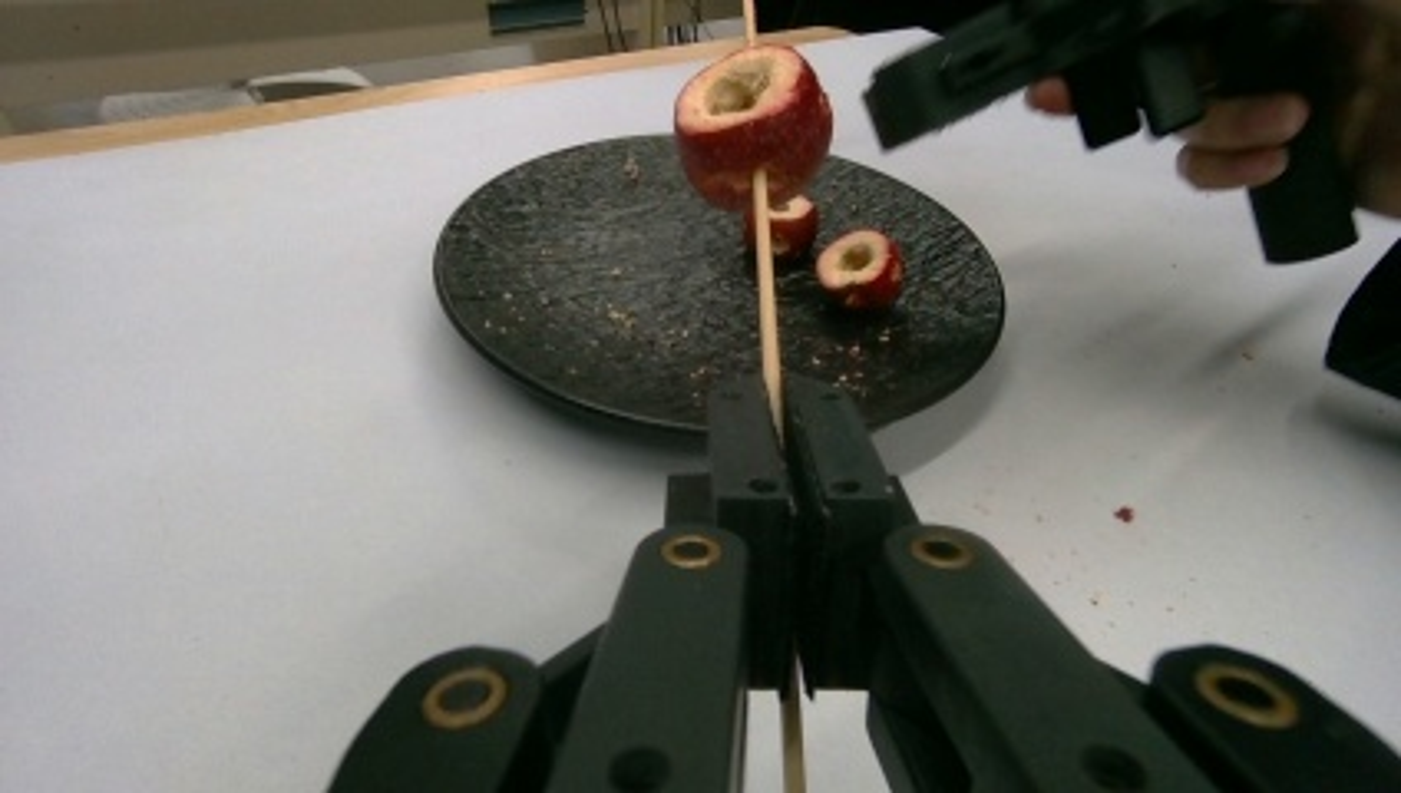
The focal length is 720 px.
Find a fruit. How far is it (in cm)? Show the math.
Pixel: (751, 123)
Edges: (730, 57), (779, 204)
Size in pixels = sqrt((779 - 730)^2 + (204 - 57)^2) = 155 px
True size: about 3.6 cm
Distance from the camera = focal length * true size / size in pixels = 720 * 3.6 / 155 = 16.7 cm
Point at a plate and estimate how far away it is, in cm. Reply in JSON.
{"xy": [596, 279], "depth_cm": 27.0}
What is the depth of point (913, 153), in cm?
41.0
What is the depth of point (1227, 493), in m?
0.222
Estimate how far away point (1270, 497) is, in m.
0.221
